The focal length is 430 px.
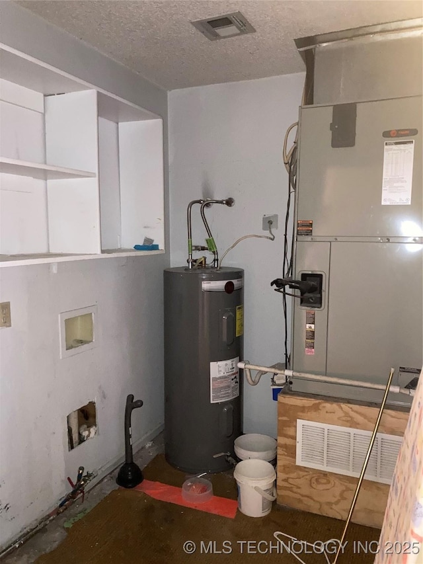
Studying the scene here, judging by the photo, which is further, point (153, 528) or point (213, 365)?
point (213, 365)

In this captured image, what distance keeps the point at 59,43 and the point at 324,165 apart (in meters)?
1.33

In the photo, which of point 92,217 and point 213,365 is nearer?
point 92,217

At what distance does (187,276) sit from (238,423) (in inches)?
37.3

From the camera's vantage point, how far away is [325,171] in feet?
6.26

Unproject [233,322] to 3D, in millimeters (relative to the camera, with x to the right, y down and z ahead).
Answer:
(126, 230, 2424)

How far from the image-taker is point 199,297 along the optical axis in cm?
233

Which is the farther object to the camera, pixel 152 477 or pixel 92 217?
pixel 152 477

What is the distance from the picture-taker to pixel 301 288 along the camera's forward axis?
6.37 ft

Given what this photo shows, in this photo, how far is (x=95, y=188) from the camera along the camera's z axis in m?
1.81

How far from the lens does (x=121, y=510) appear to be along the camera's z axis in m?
2.10

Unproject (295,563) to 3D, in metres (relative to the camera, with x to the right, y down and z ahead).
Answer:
(0.35, 1.17, 1.77)

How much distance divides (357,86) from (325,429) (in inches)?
62.3

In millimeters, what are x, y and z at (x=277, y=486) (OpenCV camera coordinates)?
(327, 1018, 2111)

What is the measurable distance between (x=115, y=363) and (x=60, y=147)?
1.21 m

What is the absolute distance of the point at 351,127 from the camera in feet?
6.07

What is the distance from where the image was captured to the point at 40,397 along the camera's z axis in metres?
1.94

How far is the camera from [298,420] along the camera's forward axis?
203 centimetres

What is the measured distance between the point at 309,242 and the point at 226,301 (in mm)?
629

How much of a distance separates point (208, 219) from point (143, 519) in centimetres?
174

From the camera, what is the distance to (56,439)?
205 cm
